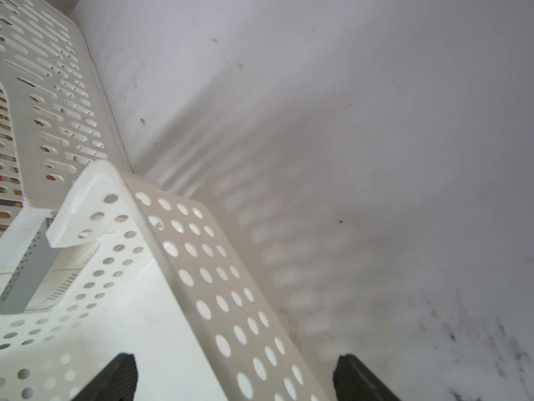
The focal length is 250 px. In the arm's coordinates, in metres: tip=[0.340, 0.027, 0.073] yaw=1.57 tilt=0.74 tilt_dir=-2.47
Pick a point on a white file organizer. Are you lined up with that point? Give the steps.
White file organizer: pixel (121, 224)
Where the gripper would land if it went straight down: (232, 368)
Offset right in the picture ≈ -0.096 m
Offset up in the picture ≈ 0.057 m
Picture right, in the arm's axes = (cos(yaw), sin(yaw)) = (cos(1.57), sin(1.57)) = (0.001, 1.000)
Picture up, in the arm's axes = (-sin(yaw), cos(yaw)) = (-1.000, 0.001)
Move = offset right · picture right + offset up · picture up = -0.096 · (0.001, 1.000) + 0.057 · (-1.000, 0.001) = (-0.057, -0.096) m
Target = tip + move = (0.340, 0.027) + (-0.057, -0.096) = (0.283, -0.069) m
Length of the move = √((-0.057)² + (-0.096)²) = 0.112 m
Lined up (within 0.02 m)? 0.112 ≥ 0.02, so no
